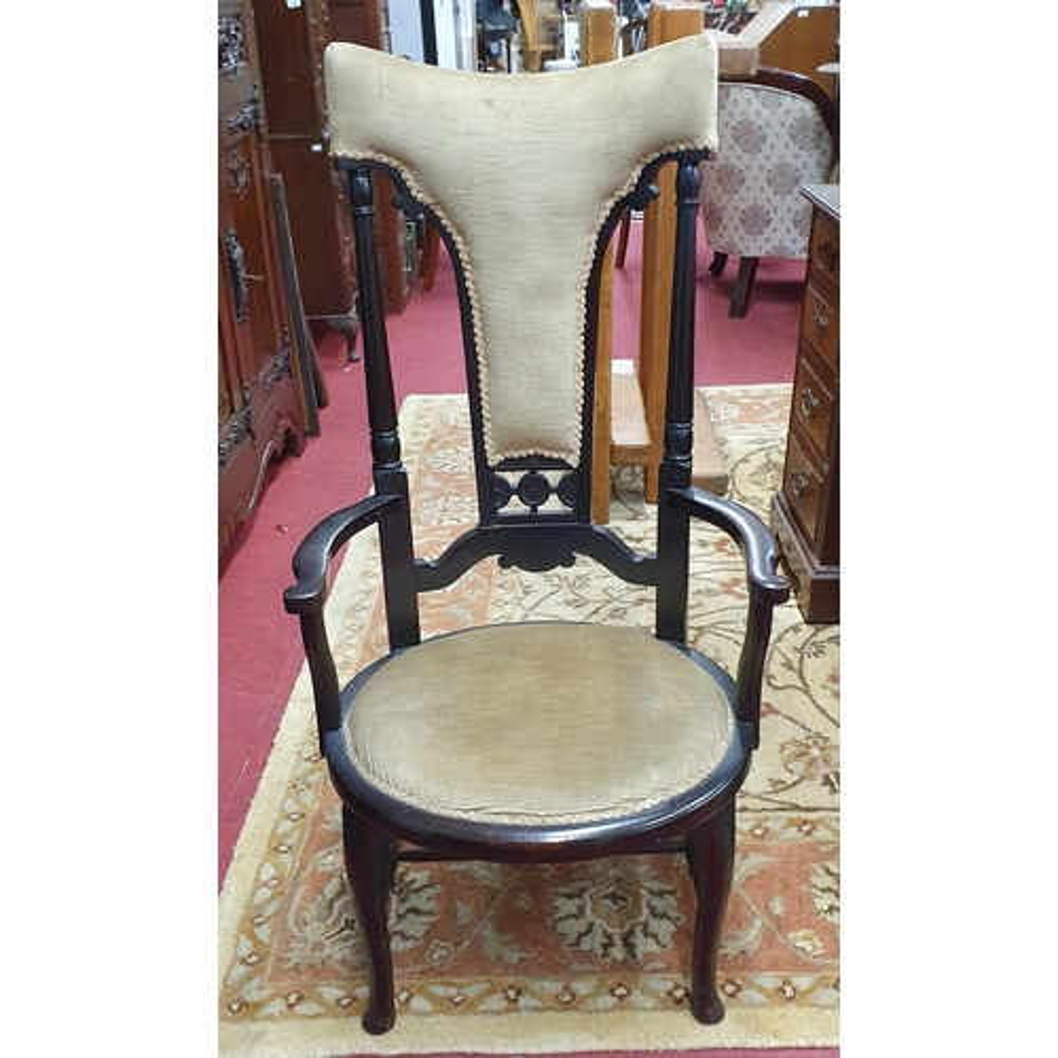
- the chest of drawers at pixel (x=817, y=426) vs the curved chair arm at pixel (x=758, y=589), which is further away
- the chest of drawers
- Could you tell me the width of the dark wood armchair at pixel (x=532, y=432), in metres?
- around 0.519 metres
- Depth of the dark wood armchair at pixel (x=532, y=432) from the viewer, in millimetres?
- around 1835 millimetres
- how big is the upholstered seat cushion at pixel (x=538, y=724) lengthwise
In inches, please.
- around 17.7 inches
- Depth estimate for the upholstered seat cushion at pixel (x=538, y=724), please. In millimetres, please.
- around 1683 millimetres
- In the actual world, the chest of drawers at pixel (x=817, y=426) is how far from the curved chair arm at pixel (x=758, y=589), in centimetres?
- around 97.8 centimetres
